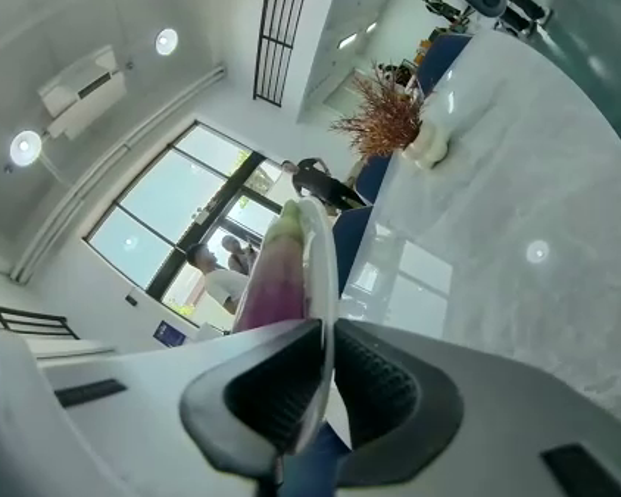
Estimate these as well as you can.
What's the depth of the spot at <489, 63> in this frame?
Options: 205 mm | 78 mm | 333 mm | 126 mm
333 mm
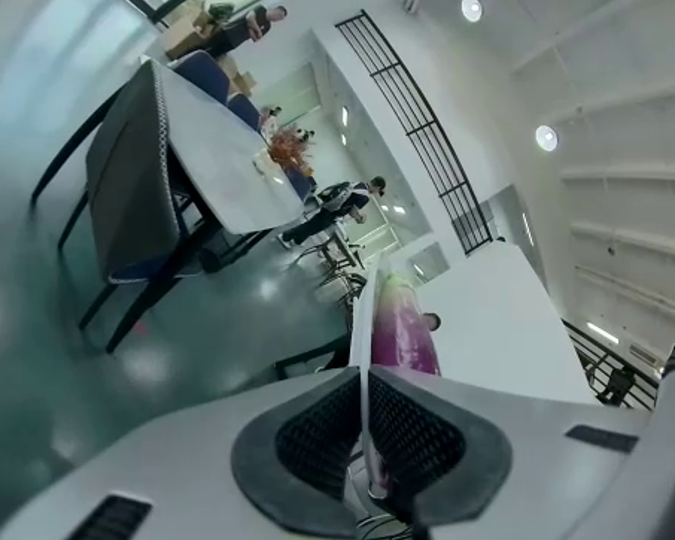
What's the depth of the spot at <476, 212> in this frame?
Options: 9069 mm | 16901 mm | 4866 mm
4866 mm
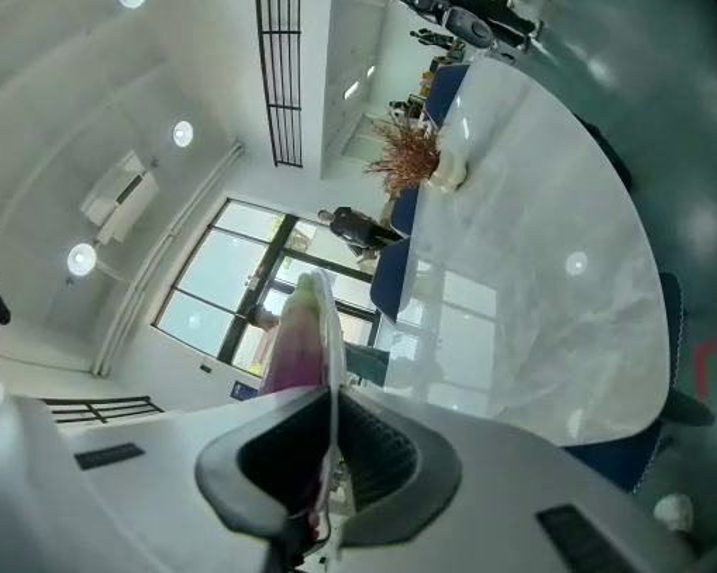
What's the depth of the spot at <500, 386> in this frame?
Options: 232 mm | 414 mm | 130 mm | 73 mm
232 mm
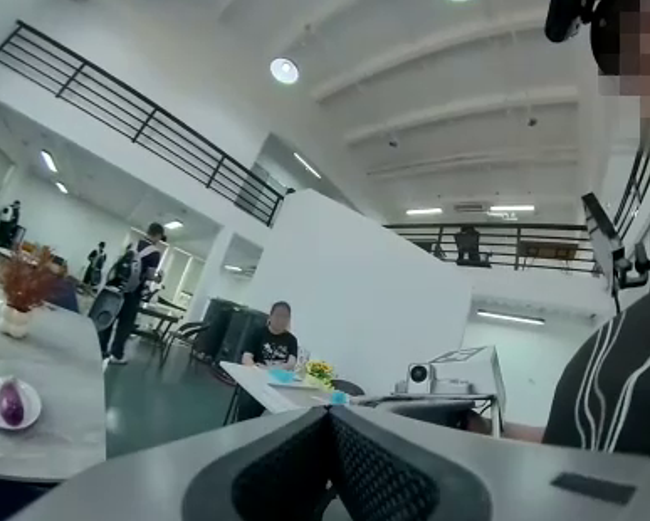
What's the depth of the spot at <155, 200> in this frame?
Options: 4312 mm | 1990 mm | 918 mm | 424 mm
4312 mm
